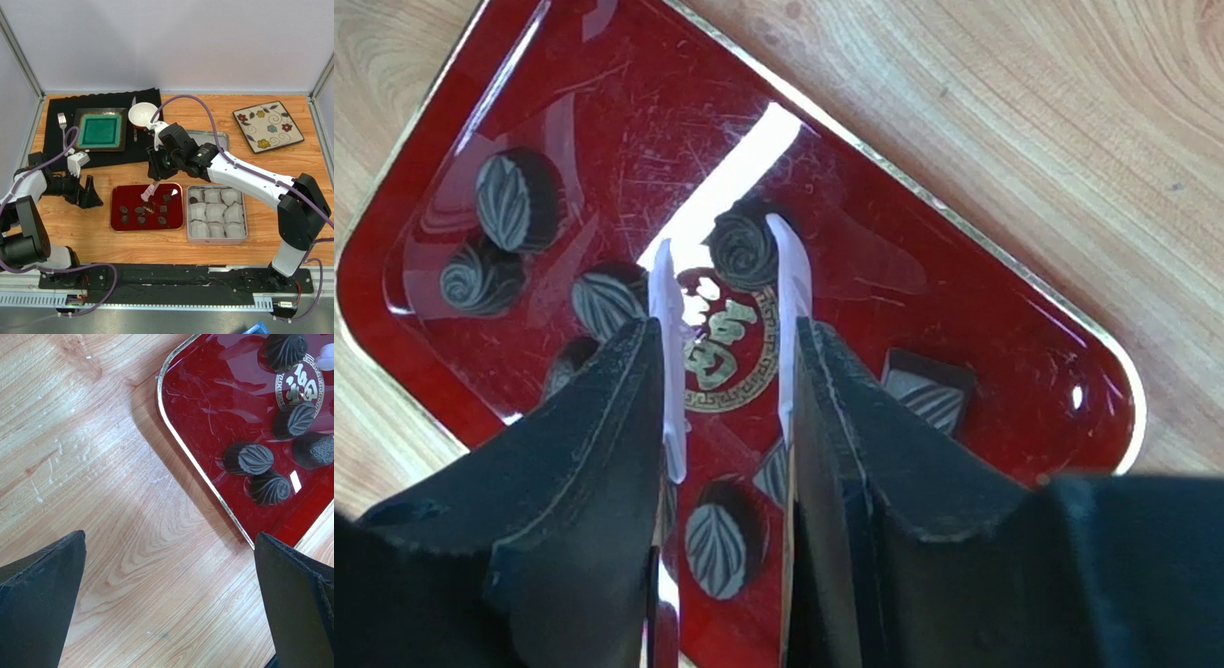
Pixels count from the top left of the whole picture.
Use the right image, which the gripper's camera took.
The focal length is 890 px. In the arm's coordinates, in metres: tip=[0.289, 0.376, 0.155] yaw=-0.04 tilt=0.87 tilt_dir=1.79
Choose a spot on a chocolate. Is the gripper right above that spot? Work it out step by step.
Chocolate: at (516, 199)
Where the gripper would land: (853, 267)
Gap right in the picture: about -0.110 m
Gap up in the picture: about 0.022 m
Picture right, in the arm's axes = (cos(yaw), sin(yaw)) = (cos(-0.04), sin(-0.04)) = (0.999, -0.040)
Picture up, in the arm's axes = (-sin(yaw), cos(yaw)) = (0.040, 0.999)
Move = gap right * picture right + gap up * picture up = -0.110 * (0.999, -0.040) + 0.022 * (0.040, 0.999) = (-0.109, 0.026) m
Goal = tip + move = (0.289, 0.376) + (-0.109, 0.026) = (0.180, 0.402) m
Length of the move = sqrt((-0.109)^2 + 0.026^2) = 0.112 m
Lined up (within 0.02 m)? 0.112 >= 0.02, so no
